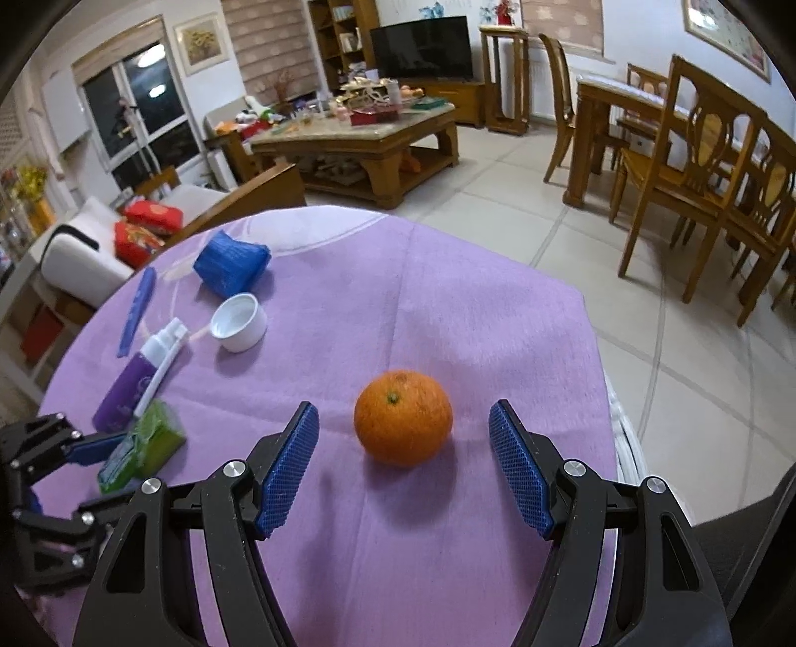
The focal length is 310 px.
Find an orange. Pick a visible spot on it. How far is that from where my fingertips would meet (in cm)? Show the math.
Where the fingertips would meet: at (403, 418), depth ≈ 12.9 cm
Orange: at (403, 417), depth ≈ 10.7 cm
Ahead = object depth - fingertip depth = 10.7 - 12.9 = -2.2 cm
Right of the fingertips ≈ 0.0 cm
Down from the fingertips ≈ -0.7 cm
Distance = √(ahead² + right² + down²) = √((-2.2)² + 0.0² + (-0.7)²) = 2.3 cm
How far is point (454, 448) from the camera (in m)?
0.121
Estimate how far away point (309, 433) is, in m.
0.106
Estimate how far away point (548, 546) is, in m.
0.086
